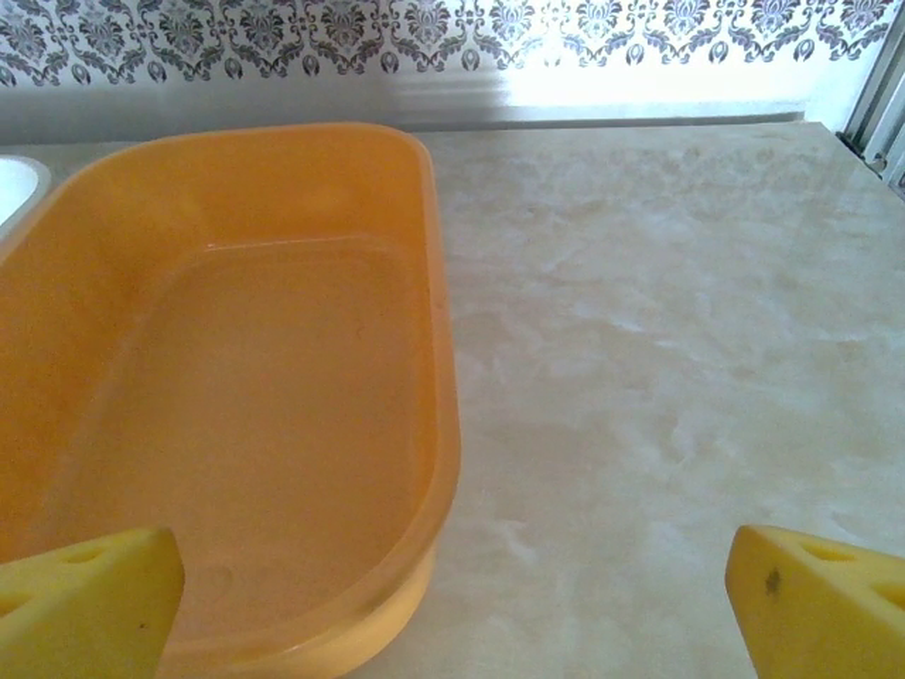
Which way, and how far, should the hand shift sideways to be centered on the orange tray at 228,352?
10.1 cm to the left
